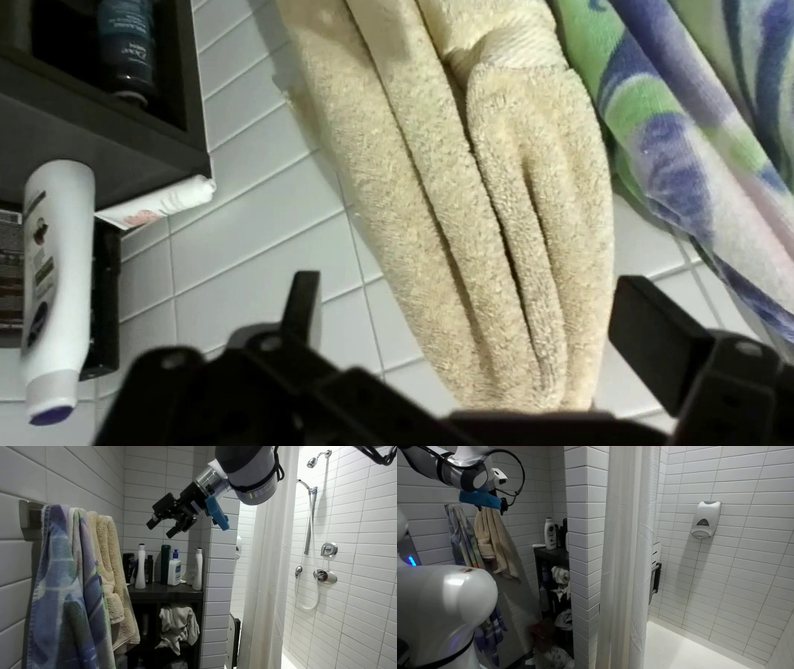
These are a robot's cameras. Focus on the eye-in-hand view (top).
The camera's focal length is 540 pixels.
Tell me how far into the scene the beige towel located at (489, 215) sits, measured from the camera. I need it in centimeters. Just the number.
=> 29.4
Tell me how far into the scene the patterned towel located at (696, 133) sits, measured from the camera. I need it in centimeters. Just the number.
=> 26.6
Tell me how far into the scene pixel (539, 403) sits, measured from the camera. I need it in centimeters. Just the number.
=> 27.3
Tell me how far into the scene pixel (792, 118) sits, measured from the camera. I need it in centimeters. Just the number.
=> 24.0
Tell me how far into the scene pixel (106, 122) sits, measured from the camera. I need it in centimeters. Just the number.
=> 49.2
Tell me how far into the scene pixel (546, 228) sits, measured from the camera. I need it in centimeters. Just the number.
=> 30.3
